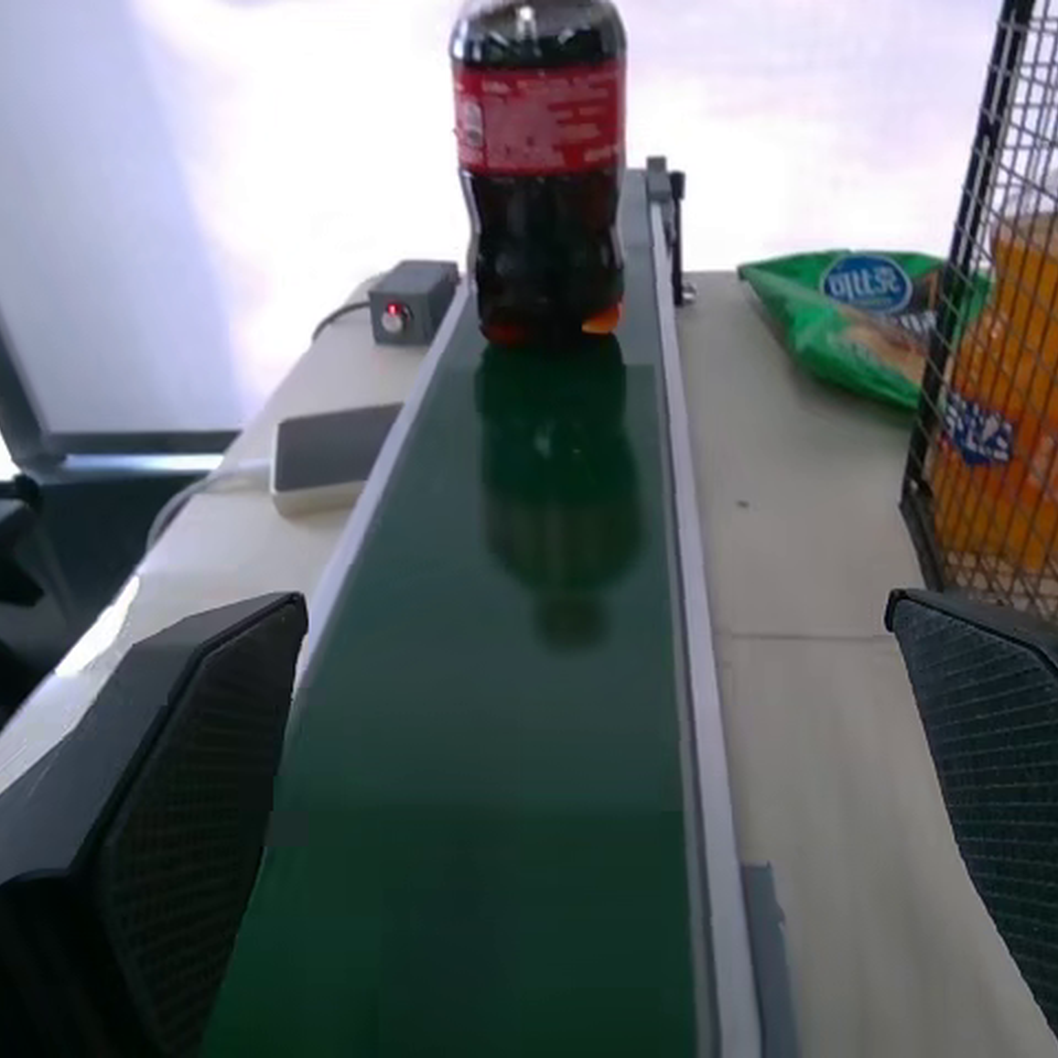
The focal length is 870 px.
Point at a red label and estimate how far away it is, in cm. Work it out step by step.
Position in the image: (527, 122)
Opposite edges: (458, 122), (625, 117)
Span in the image = √((625 − 458)² + (122 − 117)²) = 167 px
Actual span ≈ 6.0 cm
Distance = focal length × actual span ÷ span in the image = 870 × 6.0 ÷ 167 = 31.3 cm
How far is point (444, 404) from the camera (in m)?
0.303
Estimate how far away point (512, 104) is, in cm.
29.6
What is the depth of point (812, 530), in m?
0.355
